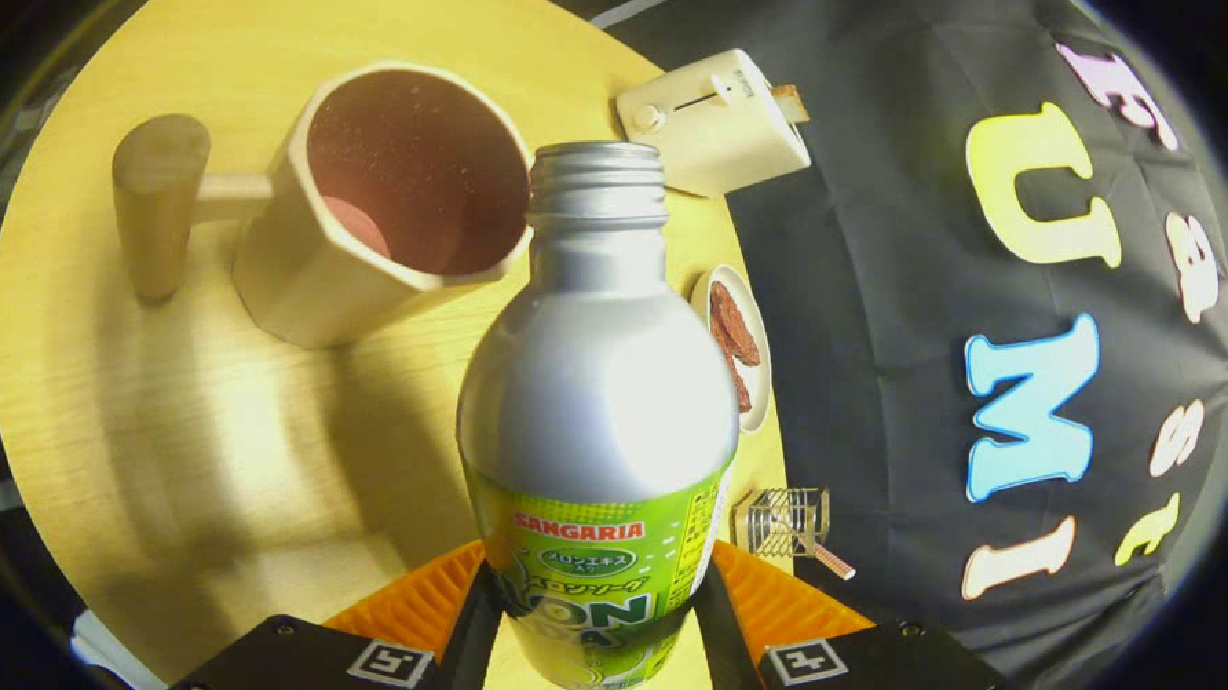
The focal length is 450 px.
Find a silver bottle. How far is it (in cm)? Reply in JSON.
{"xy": [598, 404], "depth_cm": 7.8}
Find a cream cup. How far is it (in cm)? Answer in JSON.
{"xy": [382, 204], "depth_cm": 19.7}
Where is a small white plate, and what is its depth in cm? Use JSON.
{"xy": [757, 342], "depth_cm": 53.8}
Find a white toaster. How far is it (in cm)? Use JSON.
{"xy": [715, 121], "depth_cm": 35.5}
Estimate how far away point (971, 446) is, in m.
0.545
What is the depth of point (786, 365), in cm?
71.5
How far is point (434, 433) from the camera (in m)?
0.222
